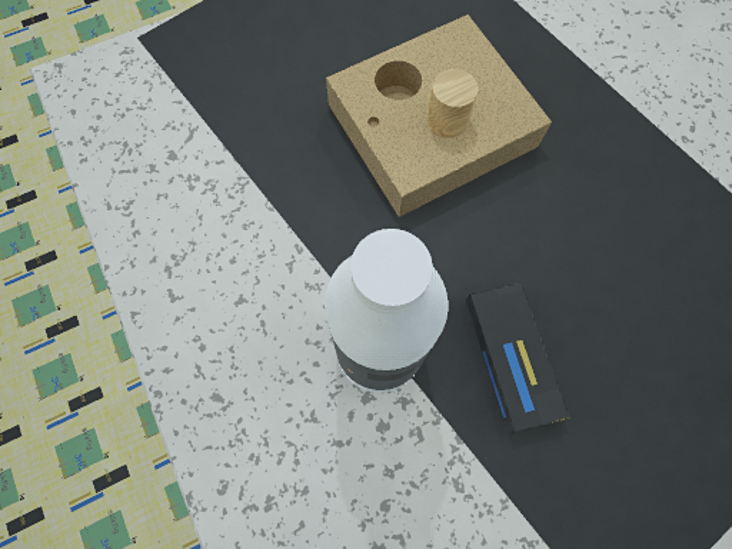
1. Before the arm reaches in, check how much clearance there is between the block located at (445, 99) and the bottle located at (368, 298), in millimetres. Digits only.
69
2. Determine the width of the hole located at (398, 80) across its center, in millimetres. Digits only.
34
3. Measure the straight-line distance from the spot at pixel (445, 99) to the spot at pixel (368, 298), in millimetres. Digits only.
192
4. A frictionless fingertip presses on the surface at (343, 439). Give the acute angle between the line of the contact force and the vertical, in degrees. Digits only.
0
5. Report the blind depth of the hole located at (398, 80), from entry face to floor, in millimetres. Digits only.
28
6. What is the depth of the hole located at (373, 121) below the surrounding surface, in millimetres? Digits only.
5
